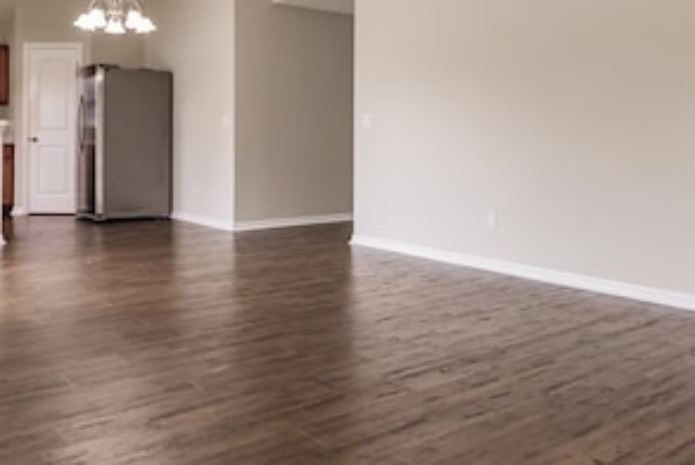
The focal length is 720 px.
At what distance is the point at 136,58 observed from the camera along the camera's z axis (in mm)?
9261

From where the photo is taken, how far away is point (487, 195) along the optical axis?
530cm

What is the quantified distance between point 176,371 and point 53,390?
457 mm

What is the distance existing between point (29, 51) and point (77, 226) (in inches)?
105

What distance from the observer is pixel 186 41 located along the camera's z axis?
8.25m

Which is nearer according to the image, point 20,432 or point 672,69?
point 20,432

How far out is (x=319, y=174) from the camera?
8061mm

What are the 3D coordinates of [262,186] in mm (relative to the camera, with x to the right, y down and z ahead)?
(-852, -506, 7657)

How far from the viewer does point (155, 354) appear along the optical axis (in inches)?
136

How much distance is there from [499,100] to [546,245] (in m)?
1.11

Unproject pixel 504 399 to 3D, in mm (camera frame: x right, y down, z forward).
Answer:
(604, 626, 2764)

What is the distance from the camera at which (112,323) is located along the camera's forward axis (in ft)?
13.1

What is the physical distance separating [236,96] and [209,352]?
14.4 ft

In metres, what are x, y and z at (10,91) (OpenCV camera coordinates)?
(-4.45, -1.94, 10.17)

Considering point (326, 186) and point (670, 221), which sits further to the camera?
point (326, 186)

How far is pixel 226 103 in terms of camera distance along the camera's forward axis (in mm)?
7534

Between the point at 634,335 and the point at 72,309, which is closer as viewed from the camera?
the point at 634,335

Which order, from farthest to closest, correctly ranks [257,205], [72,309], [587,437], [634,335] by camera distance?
[257,205] → [72,309] → [634,335] → [587,437]

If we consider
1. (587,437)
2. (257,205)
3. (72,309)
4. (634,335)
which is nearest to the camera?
(587,437)

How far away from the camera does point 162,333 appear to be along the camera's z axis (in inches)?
150

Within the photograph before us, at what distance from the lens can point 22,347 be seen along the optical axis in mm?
3609

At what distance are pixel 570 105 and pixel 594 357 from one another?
1.97 m

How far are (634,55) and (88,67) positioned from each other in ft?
20.8
